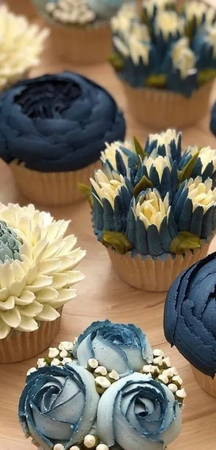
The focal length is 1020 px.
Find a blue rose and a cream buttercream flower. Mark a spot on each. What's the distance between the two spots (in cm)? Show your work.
Blue rose: at (113, 347), depth ≈ 55.5 cm
Cream buttercream flower: at (152, 208), depth ≈ 62.2 cm
Difference in the image plane ≈ 8.0 cm
Depth difference = 62.2 − 55.5 = 6.7 cm
Straight-line distance = √(difference in the image plane² + depth difference²) = √(8.0² + 6.7²) = 10.4 cm
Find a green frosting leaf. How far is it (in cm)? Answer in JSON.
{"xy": [187, 169], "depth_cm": 64.1}
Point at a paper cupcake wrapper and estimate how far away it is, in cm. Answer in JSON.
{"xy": [153, 268], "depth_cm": 65.2}
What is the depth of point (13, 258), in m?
0.598
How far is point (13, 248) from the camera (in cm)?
60.2
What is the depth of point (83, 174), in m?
0.727
